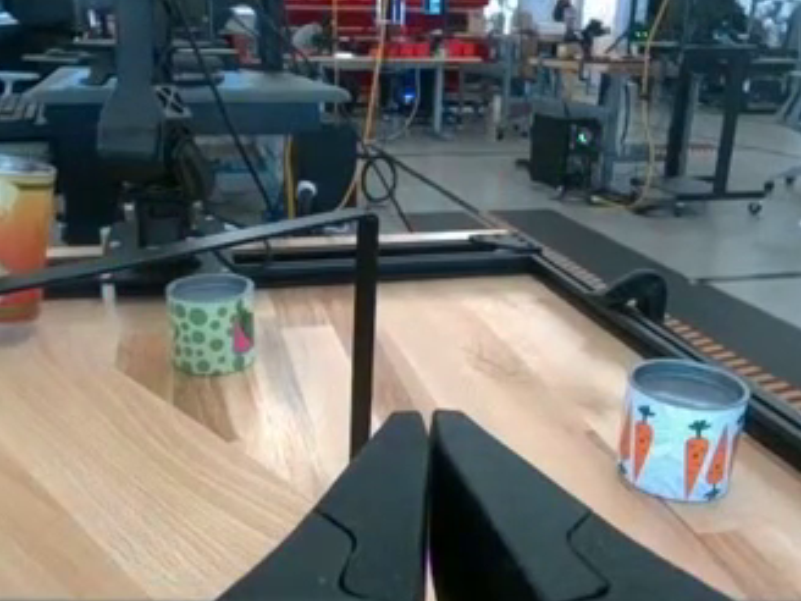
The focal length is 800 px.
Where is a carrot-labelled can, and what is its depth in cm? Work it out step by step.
Pixel: (687, 401)
Edges: (667, 496), (694, 362)
Apparent span = √((694 - 667)² + (496 - 362)²) = 137 px
Real span ≈ 7.8 cm
Distance from the camera = focal length · real span / apparent span = 800 · 7.8 / 137 = 45.5 cm
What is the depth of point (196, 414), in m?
0.519
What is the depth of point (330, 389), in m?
0.556
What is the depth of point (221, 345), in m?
0.574
